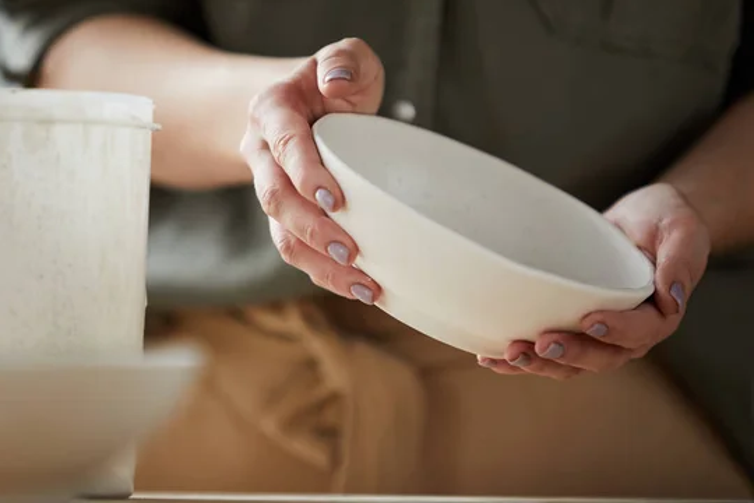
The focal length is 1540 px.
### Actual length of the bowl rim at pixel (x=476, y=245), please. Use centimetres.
That's around 16.2 centimetres.

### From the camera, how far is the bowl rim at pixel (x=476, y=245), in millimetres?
Maybe 663 millimetres.

